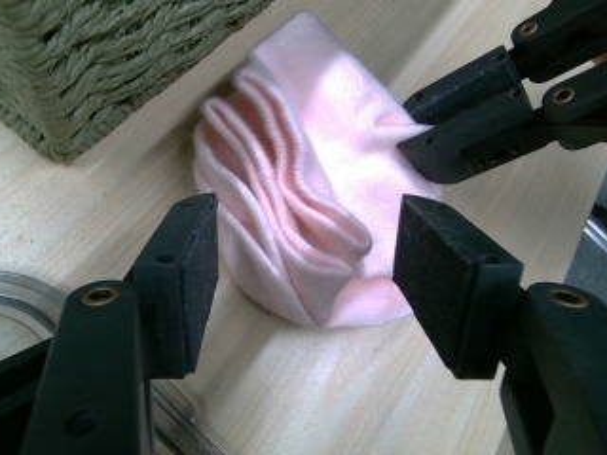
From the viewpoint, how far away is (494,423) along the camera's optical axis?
0.506 feet

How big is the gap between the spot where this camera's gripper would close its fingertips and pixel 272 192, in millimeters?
22

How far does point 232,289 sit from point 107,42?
0.080 m

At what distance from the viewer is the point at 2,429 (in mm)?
58

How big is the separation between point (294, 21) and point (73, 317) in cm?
10.9

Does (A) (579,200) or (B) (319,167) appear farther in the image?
(A) (579,200)

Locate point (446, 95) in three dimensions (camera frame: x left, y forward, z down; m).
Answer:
(-0.047, 0.137, -0.043)

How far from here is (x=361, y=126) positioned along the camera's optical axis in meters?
0.133

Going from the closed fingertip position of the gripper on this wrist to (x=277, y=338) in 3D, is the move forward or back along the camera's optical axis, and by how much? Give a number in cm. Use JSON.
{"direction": "forward", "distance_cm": 2.2}

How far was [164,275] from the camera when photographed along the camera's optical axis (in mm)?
71

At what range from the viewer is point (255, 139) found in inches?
4.31

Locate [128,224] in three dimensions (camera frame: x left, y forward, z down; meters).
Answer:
(0.057, 0.129, -0.001)

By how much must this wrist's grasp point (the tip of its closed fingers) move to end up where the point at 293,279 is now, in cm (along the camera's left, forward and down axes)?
(0.7, 0.6, 0.9)

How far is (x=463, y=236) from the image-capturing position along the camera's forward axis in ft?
0.282

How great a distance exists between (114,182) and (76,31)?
0.055 meters

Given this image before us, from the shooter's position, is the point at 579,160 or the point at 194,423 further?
the point at 579,160

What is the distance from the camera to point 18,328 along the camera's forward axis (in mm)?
109

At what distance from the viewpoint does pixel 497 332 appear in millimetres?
80

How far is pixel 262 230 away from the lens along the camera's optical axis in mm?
117

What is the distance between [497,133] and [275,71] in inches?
2.70

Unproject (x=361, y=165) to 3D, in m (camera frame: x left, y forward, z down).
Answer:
(-0.019, 0.134, -0.020)

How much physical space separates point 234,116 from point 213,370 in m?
0.076

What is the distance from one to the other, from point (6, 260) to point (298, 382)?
9.6cm

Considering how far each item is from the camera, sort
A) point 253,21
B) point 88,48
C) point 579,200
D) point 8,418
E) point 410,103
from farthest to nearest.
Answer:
point 579,200 → point 253,21 → point 410,103 → point 88,48 → point 8,418

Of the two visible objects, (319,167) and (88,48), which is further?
(319,167)

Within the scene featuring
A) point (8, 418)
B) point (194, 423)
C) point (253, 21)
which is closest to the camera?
point (8, 418)

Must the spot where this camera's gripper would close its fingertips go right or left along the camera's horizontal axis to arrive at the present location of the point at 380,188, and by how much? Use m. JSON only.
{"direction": "right", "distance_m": 0.021}
